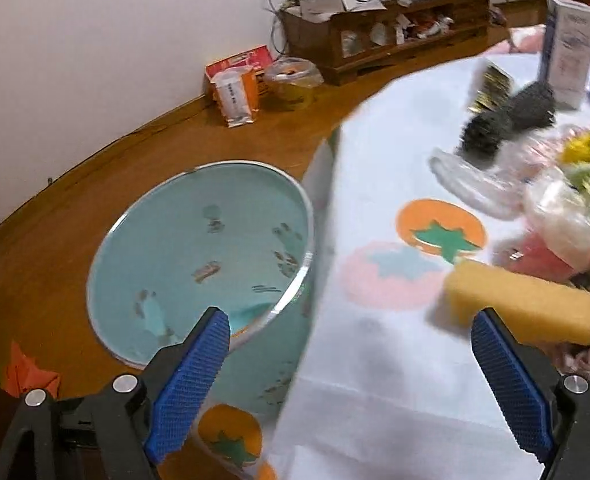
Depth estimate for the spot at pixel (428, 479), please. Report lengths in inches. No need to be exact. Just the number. 5
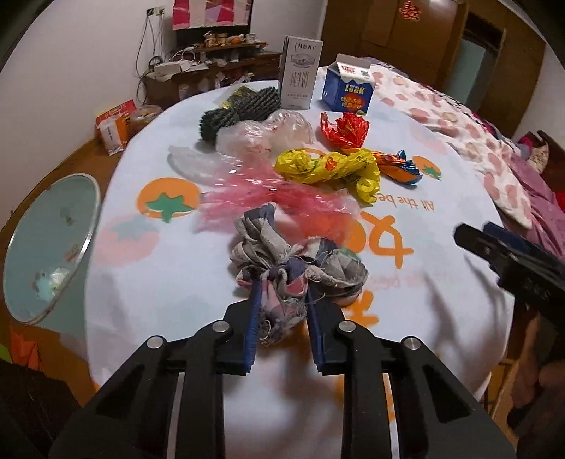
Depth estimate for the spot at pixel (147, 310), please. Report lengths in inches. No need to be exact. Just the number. 5
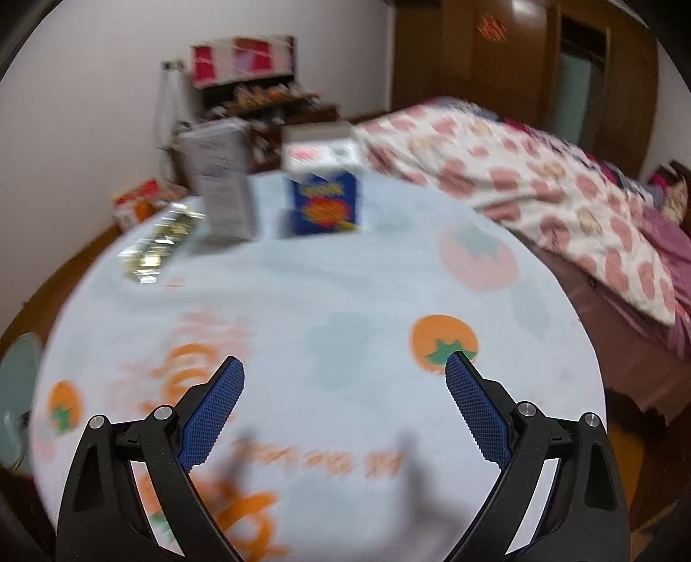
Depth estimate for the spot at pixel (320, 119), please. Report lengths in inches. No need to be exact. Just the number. 80
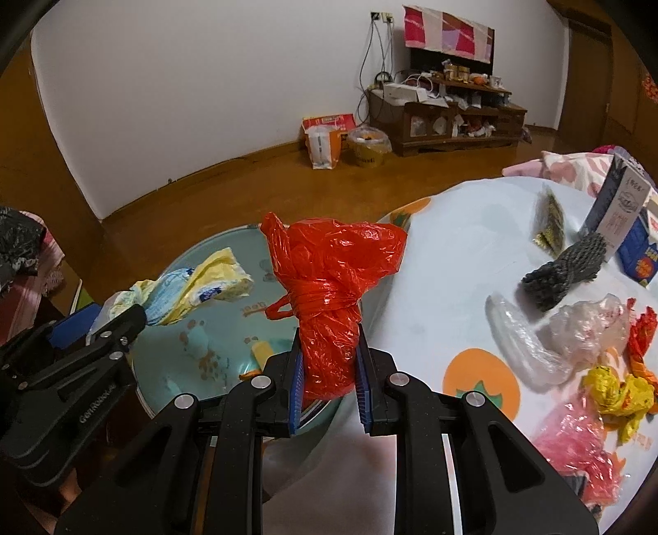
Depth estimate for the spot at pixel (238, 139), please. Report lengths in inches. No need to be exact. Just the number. 62
